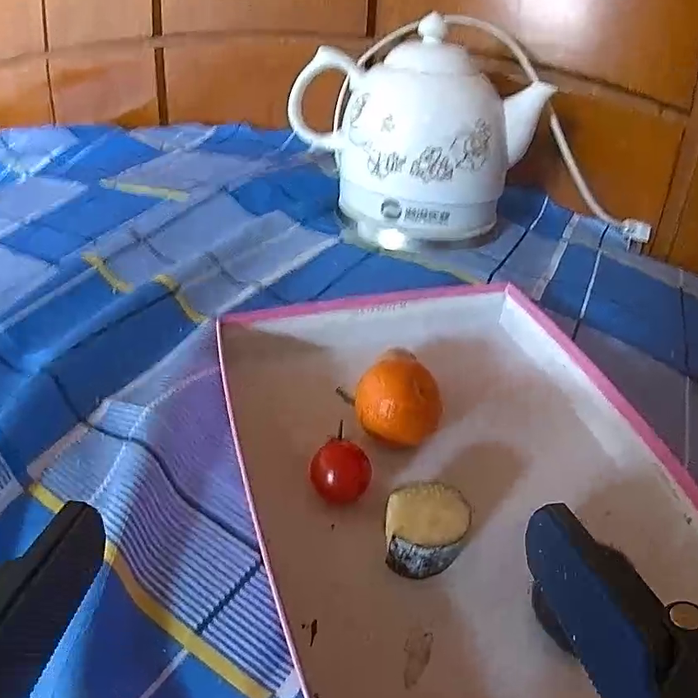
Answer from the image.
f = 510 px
If an ultrasonic sensor beside the lens pinged both, which echo would return last: the white ceramic kettle or the small red tomato at (341, 473)?
[A] the white ceramic kettle
[B] the small red tomato
[A] the white ceramic kettle
After exchanging the positions of the white ceramic kettle and the small red tomato at (341, 473), would the camera see the small red tomato at (341, 473) as the more distant of the two?
[A] yes
[B] no
[A] yes
Sweeping sideways from the photo's centre, which direction gets you to the pink-rimmed white tray at (601, 388) before you hit the edge, left or right?
[A] right
[B] left
[A] right
